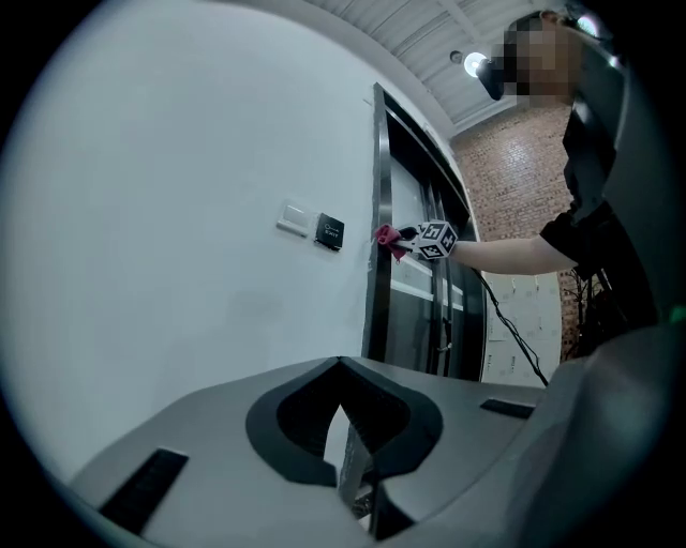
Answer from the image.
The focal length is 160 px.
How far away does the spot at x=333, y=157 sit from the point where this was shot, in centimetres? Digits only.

52.6

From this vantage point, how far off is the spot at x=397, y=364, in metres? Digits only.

0.789

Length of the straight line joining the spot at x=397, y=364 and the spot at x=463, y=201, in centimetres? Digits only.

208.8

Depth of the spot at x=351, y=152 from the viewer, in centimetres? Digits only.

59.0

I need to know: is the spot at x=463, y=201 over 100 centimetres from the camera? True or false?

true

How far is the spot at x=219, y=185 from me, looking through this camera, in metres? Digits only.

0.298

